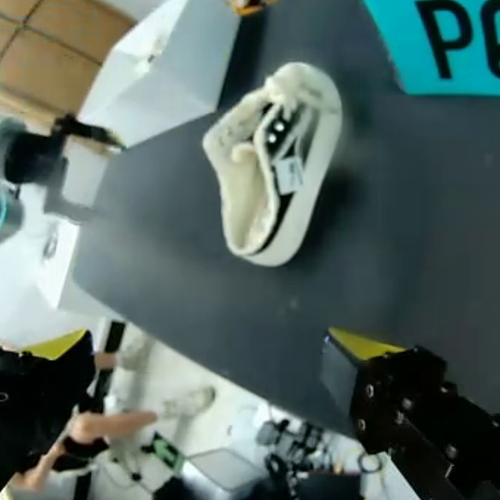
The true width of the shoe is 145 mm.
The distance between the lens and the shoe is 293 mm.
